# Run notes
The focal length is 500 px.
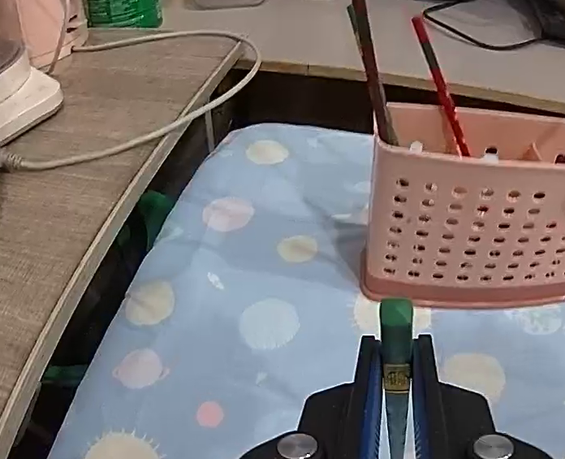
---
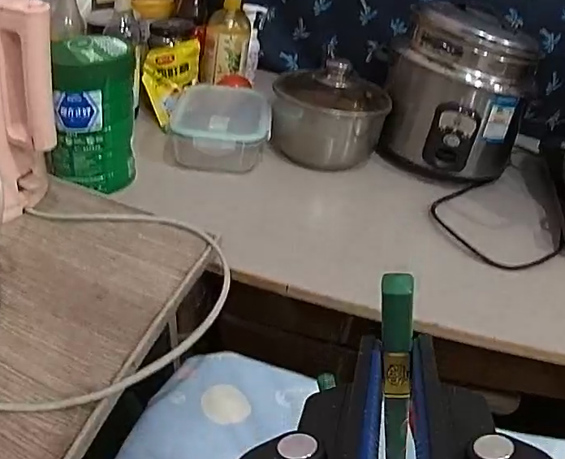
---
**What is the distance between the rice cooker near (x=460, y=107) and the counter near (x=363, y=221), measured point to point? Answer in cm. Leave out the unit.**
22.9

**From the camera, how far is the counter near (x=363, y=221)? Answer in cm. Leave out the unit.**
66.5

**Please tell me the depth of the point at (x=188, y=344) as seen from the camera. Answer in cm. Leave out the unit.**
42.1

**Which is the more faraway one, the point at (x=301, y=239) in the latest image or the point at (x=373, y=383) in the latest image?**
point at (x=301, y=239) in the latest image

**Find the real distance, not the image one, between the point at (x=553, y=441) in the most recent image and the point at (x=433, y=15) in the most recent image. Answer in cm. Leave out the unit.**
60.7

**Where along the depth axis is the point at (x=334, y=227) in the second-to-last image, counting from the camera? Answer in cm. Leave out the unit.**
45.6

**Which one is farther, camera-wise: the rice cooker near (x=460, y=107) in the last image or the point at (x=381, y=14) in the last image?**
point at (x=381, y=14) in the last image

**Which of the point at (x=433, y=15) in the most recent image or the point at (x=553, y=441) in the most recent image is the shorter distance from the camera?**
point at (x=553, y=441) in the most recent image

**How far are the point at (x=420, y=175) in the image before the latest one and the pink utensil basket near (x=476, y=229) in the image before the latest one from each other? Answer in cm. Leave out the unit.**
6.3

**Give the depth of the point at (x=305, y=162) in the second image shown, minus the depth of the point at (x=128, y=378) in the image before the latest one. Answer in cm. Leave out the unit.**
41.1

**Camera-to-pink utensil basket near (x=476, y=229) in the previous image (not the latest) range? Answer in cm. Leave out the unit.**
33.0

